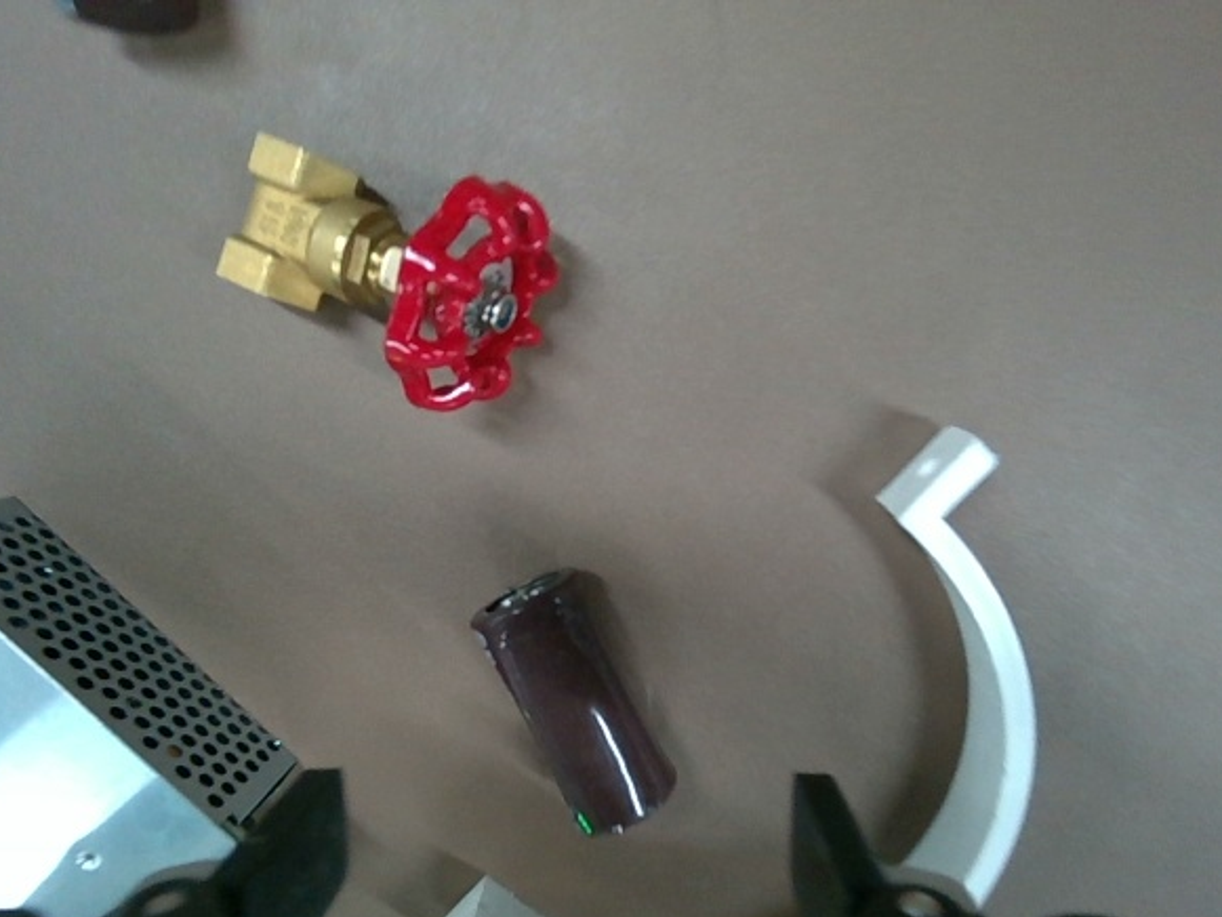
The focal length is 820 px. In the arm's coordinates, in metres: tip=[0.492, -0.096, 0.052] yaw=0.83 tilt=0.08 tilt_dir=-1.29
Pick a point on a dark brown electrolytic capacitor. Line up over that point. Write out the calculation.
Dark brown electrolytic capacitor: pixel (615, 777)
Going straight down, the gripper lands at: (583, 741)
Offset right in the image ≈ 0.007 m
Offset up in the image ≈ -0.008 m
Image right, in the arm's axes = (cos(yaw), sin(yaw)) = (cos(0.83), sin(0.83)) = (0.675, 0.738)
Image up, in the arm's axes = (-sin(yaw), cos(yaw)) = (-0.738, 0.675)
Move = offset right × image right + offset up × image up = 0.007 × (0.675, 0.738) + (-0.008) × (-0.738, 0.675) = (0.011, 0.000) m
Goal = tip + move = (0.492, -0.096) + (0.011, 0.000) = (0.503, -0.096) m
Distance to move = √(0.011² + 0.000²) = 0.011 m
Lined up already (within 0.02 m)? 0.011 < 0.02, so yes
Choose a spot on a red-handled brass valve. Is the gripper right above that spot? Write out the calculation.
Red-handled brass valve: pixel (465, 282)
Going straight down, the gripper lands at: (583, 741)
Offset right in the image ≈ -0.018 m
Offset up in the image ≈ 0.108 m
Image right, in the arm's axes = (cos(yaw), sin(yaw)) = (cos(0.83), sin(0.83)) = (0.675, 0.738)
Image up, in the arm's axes = (-sin(yaw), cos(yaw)) = (-0.738, 0.675)
Move = offset right × image right + offset up × image up = -0.018 × (0.675, 0.738) + 0.108 × (-0.738, 0.675) = (-0.092, 0.060) m
Goal = tip + move = (0.492, -0.096) + (-0.092, 0.060) = (0.400, -0.036) m
Distance to move = √((-0.092)² + 0.060²) = 0.110 m
Lined up (within 0.02 m)? 0.110 ≥ 0.02, so no
